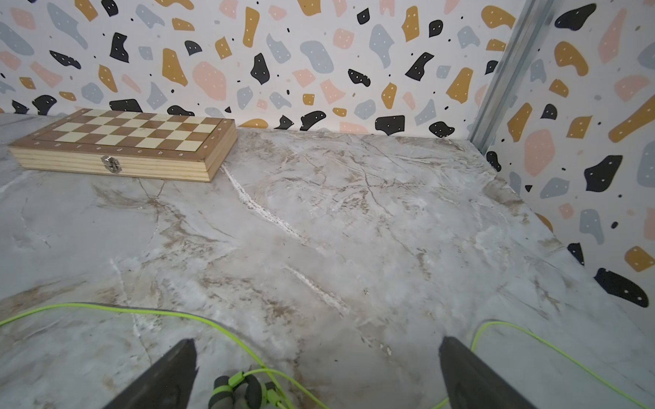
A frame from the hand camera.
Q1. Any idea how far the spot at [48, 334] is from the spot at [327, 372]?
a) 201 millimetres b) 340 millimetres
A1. a) 201 millimetres

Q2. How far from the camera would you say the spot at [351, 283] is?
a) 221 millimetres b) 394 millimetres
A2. a) 221 millimetres

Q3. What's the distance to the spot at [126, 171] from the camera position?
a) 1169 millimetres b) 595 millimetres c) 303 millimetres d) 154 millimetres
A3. c) 303 millimetres

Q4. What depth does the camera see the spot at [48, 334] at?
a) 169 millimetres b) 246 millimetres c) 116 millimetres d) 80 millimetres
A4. a) 169 millimetres

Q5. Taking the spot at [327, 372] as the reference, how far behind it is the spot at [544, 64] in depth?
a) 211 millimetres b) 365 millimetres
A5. a) 211 millimetres

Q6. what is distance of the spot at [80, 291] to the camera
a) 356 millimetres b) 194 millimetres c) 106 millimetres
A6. b) 194 millimetres

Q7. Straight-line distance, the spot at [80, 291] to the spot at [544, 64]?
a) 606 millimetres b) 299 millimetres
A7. a) 606 millimetres

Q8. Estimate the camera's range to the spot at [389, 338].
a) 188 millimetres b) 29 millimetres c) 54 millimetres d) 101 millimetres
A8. a) 188 millimetres

